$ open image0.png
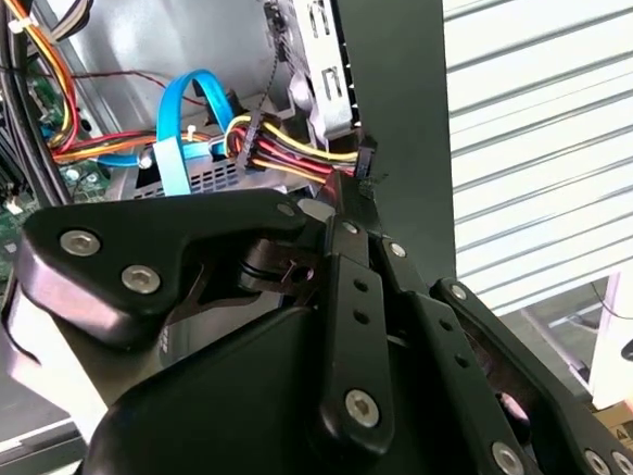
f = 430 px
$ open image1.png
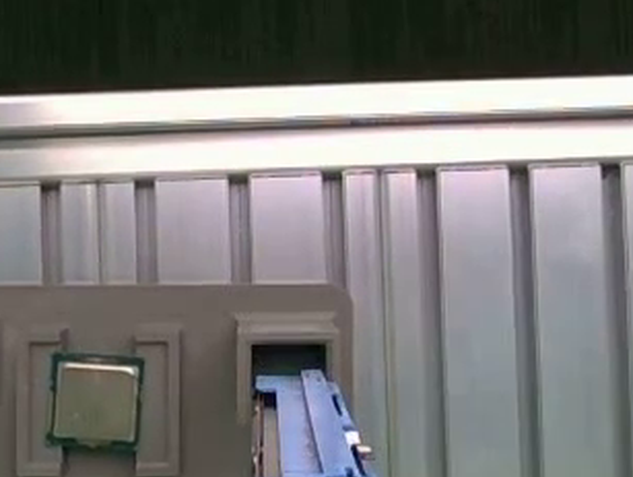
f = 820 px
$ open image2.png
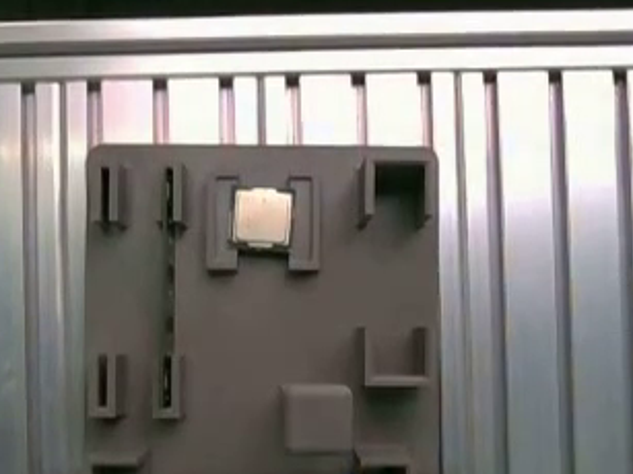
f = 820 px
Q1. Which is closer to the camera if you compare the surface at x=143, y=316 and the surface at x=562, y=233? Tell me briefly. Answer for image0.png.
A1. Looks like the surface at x=143, y=316.

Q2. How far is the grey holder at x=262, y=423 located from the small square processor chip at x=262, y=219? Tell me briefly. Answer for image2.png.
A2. ~11.7 cm

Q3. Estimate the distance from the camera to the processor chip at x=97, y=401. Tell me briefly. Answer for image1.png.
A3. About 31.9 cm.

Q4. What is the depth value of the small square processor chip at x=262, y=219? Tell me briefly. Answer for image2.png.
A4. The depth is 46.8 cm.

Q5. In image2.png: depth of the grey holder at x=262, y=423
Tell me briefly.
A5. Depth: 46.5 cm.

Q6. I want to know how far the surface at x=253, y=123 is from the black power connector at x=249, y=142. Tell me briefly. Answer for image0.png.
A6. That's roughly 0.7 cm.

